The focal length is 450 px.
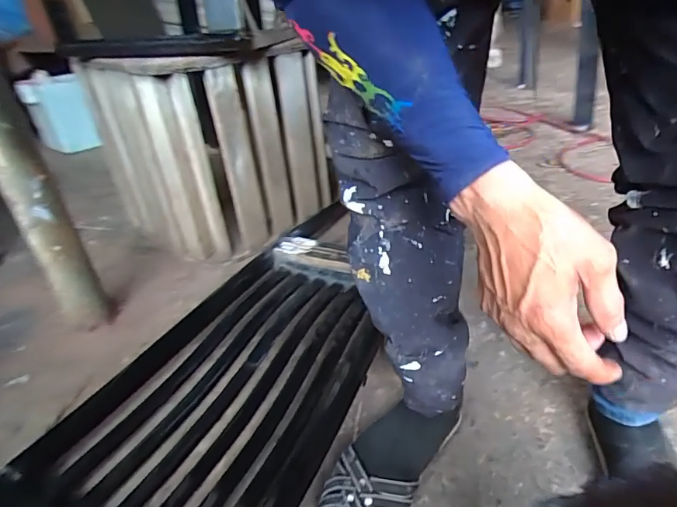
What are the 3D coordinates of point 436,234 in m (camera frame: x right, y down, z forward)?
(0.109, -0.021, 0.493)

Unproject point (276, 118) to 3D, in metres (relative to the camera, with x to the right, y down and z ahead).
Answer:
(-0.139, -0.306, 1.051)

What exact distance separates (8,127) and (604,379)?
862mm

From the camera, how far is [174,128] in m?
0.937

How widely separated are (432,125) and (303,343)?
1.817 feet

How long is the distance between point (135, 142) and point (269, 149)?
0.278 m

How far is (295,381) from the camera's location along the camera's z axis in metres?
0.736

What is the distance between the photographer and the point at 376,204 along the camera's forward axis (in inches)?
17.88

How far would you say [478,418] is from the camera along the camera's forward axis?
656 mm

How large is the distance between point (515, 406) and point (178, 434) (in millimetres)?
510

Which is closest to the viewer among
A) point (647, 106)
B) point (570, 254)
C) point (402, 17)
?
point (570, 254)

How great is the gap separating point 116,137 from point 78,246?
1.070 feet

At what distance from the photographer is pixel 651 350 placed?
47.6 cm

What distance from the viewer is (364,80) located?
13.60 inches

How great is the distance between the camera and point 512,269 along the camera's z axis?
29.8cm

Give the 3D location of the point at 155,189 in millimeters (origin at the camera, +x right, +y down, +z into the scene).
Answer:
(-405, -143, 1057)

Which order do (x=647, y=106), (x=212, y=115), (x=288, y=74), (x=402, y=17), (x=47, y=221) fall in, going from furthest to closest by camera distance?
(x=288, y=74) > (x=212, y=115) > (x=47, y=221) > (x=647, y=106) > (x=402, y=17)

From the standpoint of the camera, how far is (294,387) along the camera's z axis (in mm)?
729

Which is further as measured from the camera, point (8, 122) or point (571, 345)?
point (8, 122)

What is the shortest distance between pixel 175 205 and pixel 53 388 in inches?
16.60

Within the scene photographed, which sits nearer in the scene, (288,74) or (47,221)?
(47,221)

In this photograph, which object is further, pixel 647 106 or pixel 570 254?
pixel 647 106

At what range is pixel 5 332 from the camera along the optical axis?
98.2 centimetres
